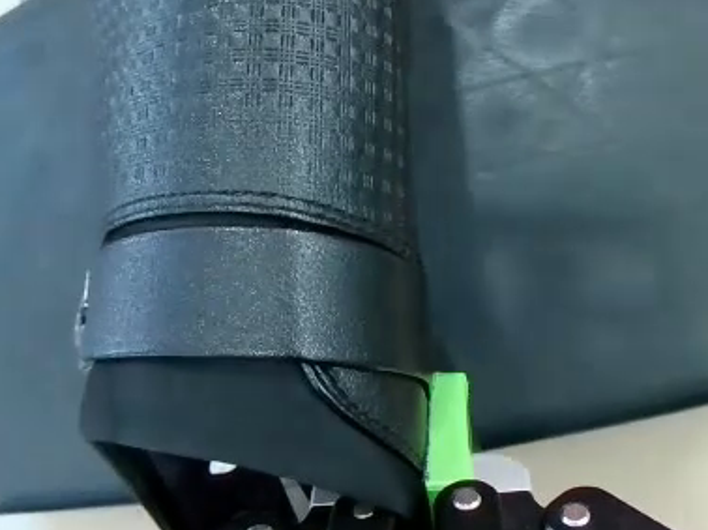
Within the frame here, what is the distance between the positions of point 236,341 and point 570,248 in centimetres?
18.1

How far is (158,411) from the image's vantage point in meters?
0.100

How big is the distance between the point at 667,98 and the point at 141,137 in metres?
0.200

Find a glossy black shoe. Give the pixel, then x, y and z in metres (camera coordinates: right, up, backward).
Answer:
(255, 109), at (-0.016, 0.025, -0.108)

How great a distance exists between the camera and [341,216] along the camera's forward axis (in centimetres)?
11.0

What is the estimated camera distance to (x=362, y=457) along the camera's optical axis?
0.104 metres

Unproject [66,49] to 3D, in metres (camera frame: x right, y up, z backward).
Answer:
(-0.137, 0.099, -0.290)

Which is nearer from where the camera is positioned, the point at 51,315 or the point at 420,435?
the point at 420,435

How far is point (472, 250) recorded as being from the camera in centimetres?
26.1

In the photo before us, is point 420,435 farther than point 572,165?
No

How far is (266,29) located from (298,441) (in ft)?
0.221

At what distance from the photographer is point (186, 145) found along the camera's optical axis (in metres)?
0.108

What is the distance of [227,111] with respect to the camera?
0.354 feet

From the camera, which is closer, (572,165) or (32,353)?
(572,165)

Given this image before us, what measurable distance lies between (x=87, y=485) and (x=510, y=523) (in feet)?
0.953

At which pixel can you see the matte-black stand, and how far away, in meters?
[602, 147], 0.241 meters

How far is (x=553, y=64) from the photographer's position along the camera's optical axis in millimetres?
240

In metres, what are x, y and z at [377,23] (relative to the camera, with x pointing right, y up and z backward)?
(0.004, 0.045, -0.122)

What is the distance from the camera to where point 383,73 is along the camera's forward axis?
0.398ft
